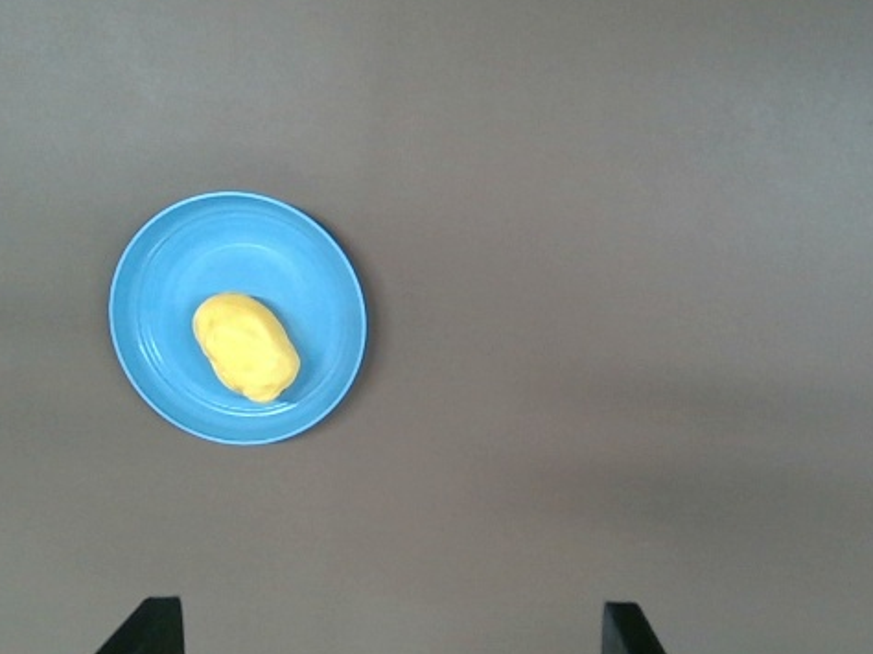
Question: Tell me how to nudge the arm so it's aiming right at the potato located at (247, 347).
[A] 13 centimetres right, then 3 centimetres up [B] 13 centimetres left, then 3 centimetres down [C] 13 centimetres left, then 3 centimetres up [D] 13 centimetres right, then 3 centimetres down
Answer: C

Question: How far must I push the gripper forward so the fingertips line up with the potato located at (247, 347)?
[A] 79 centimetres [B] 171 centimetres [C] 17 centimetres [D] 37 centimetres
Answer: D

